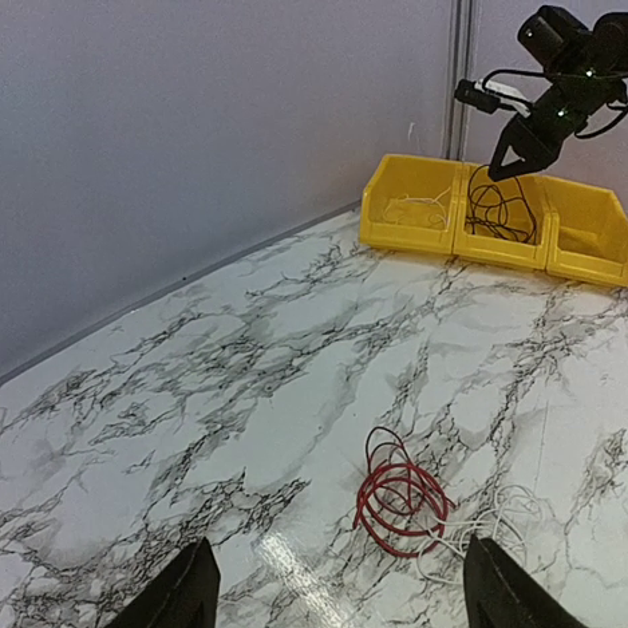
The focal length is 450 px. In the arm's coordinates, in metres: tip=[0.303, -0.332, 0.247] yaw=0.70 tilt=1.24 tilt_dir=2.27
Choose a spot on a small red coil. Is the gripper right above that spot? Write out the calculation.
Small red coil: at (398, 492)
Going straight down, the gripper lands: below the picture
Gap right in the picture ≈ 0.044 m
Gap up in the picture ≈ 0.133 m
Picture right, in the arm's axes = (cos(yaw), sin(yaw)) = (cos(0.70), sin(0.70)) = (0.765, 0.644)
Picture up, in the arm's axes = (-sin(yaw), cos(yaw)) = (-0.644, 0.765)
Move = gap right × picture right + gap up × picture up = 0.044 × (0.765, 0.644) + 0.133 × (-0.644, 0.765) = (-0.052, 0.130) m
Goal = tip + move = (0.303, -0.332) + (-0.052, 0.130) = (0.251, -0.202) m
Distance to move = √((-0.052)² + 0.130²) = 0.140 m
Lined up (within 0.02 m)? 0.140 ≥ 0.02, so no
